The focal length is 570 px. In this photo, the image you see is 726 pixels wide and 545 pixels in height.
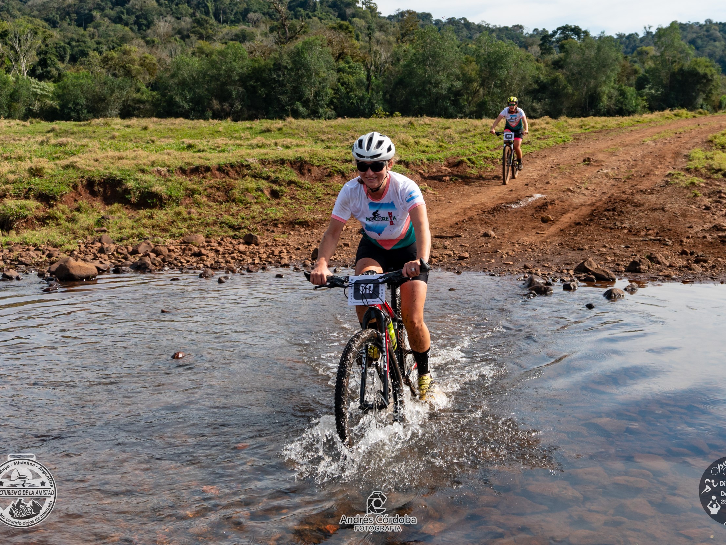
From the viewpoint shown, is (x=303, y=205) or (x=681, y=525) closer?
(x=681, y=525)

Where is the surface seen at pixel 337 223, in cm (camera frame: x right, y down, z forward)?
(-22, -42, 489)

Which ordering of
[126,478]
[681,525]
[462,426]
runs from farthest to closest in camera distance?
[462,426] > [126,478] > [681,525]

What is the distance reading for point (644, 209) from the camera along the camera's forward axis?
12768 mm

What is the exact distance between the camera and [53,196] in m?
13.7

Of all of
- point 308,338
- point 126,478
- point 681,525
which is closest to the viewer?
point 681,525

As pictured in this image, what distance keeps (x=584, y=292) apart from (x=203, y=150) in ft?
45.0

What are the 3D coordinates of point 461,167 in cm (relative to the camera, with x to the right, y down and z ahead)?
(305, -326, 1764)

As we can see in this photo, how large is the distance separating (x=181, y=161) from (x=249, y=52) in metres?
67.1

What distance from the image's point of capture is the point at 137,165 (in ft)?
49.5

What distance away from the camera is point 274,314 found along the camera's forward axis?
27.0ft

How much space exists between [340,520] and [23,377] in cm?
416

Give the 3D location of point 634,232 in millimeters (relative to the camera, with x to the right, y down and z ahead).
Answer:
(5573, -821, 11600)

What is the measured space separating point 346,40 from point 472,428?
3136 inches

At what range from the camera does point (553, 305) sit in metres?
8.23

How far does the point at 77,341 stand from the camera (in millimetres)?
7133

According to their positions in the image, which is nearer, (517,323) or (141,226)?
(517,323)

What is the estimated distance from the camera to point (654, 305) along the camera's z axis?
26.2 feet

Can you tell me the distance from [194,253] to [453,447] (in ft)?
28.0

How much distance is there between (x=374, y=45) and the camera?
76.5 meters

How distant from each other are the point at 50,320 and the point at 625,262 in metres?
9.24

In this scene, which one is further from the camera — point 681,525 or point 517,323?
point 517,323

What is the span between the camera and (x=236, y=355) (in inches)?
263
